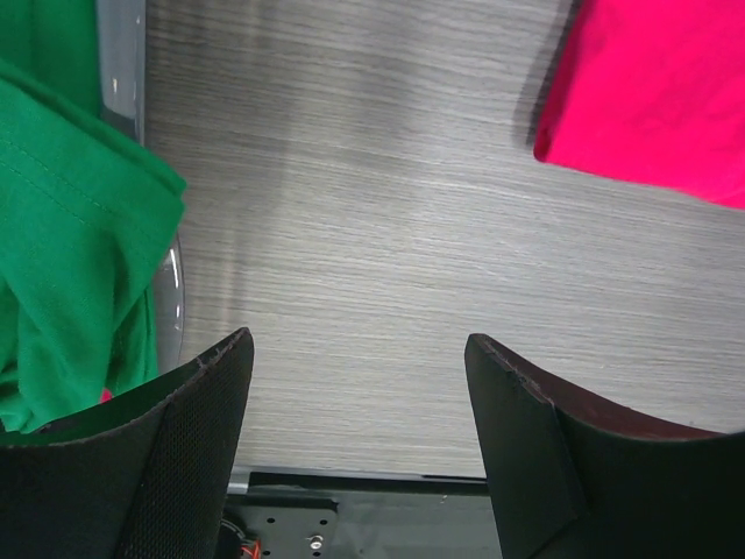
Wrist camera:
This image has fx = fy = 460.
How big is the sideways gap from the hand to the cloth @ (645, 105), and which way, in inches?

5.4 inches to the right

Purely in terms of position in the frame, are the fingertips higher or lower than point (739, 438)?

higher

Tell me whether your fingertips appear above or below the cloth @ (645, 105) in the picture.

below

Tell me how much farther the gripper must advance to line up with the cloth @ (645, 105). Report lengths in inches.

4.9 inches

